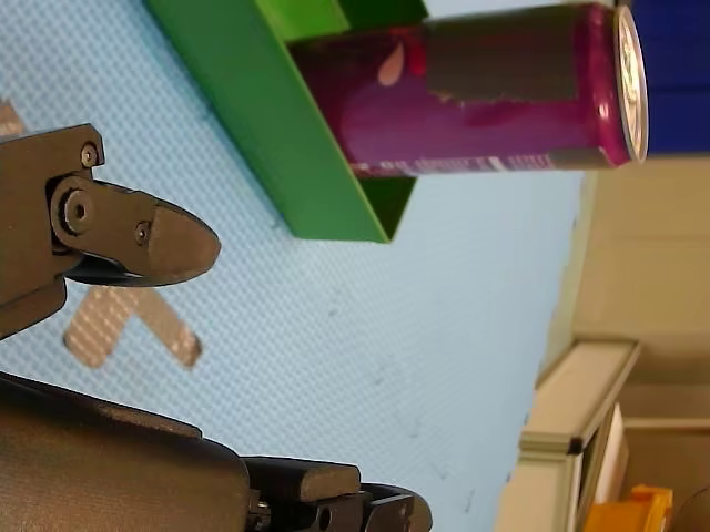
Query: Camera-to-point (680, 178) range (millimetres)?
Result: 1805 mm
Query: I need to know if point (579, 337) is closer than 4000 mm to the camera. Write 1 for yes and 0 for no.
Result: 1
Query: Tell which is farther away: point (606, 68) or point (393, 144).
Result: point (393, 144)
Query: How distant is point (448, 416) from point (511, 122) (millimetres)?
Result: 267 mm
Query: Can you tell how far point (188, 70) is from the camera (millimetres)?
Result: 295 mm
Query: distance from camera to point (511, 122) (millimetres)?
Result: 261 mm
